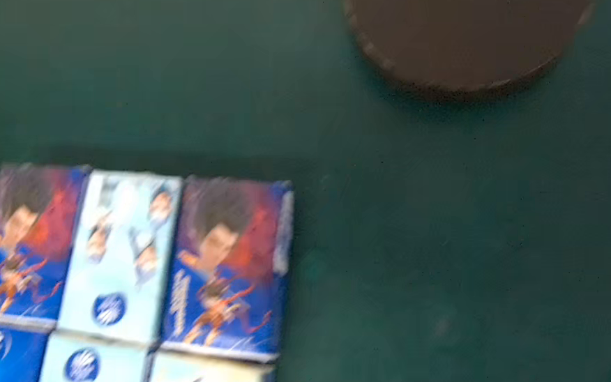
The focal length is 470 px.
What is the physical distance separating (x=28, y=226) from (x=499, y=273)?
23.8 cm

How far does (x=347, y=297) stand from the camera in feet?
0.776

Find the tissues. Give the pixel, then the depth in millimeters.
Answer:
(132, 328), 218 millimeters

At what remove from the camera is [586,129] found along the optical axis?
0.249 m

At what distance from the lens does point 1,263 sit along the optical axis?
0.230 m

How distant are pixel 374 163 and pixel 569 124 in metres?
0.096

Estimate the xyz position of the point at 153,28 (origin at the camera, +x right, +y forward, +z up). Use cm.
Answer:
(-9.9, 29.4, 9.8)

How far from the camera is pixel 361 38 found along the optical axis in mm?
260

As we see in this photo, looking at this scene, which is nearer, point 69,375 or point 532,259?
point 69,375

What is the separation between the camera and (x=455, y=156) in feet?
0.829

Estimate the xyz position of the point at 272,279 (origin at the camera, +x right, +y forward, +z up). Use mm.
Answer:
(-17, 223, -39)

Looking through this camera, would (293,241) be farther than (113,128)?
No

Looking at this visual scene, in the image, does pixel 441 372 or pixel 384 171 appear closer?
pixel 441 372

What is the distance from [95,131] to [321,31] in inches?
5.83

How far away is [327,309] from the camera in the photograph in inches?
9.28

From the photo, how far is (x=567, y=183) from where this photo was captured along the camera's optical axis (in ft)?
0.796

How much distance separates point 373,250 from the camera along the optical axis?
243mm

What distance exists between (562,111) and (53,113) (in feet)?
0.952
